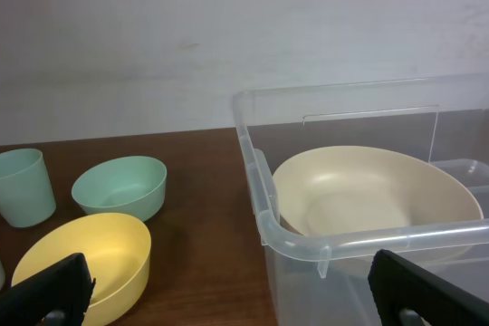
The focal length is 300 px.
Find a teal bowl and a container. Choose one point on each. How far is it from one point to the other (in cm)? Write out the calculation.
Teal bowl: pixel (120, 186), depth ~ 42.4 cm
Container: pixel (445, 119), depth ~ 41.0 cm
Difference across the image ~ 47.0 cm
Depth difference = 42.4 - 41.0 = 1.4 cm
Straight-line distance = sqrt(difference across the image**2 + depth difference**2) = sqrt(47.0**2 + 1.4**2) = 47.0 cm
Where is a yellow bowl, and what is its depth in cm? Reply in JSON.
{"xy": [109, 235], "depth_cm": 31.7}
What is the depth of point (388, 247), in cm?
16.5
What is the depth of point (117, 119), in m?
0.604
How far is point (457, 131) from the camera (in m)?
0.422
